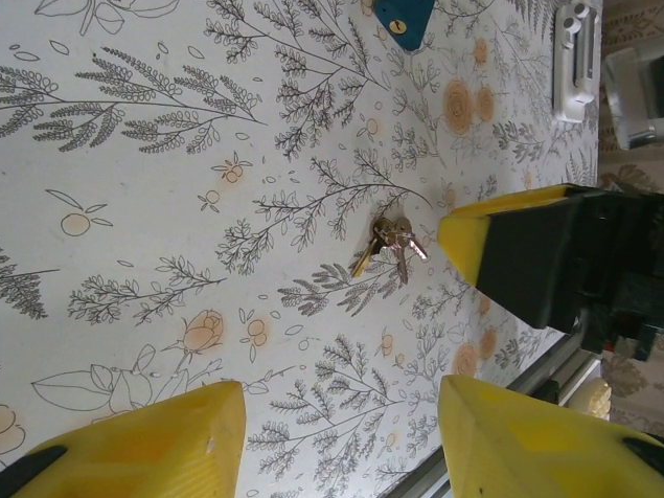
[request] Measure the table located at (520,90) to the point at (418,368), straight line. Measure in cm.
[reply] About 26.3 cm, straight-line.
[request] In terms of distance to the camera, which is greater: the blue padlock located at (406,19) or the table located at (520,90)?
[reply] The table is more distant.
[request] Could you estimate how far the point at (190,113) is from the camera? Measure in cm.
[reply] The point at (190,113) sits about 16.5 cm away.
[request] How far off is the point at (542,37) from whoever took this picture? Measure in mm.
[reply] Its depth is about 387 mm.
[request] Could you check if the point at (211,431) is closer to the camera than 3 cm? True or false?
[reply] false
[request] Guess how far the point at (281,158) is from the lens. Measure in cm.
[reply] That's 19.6 cm.
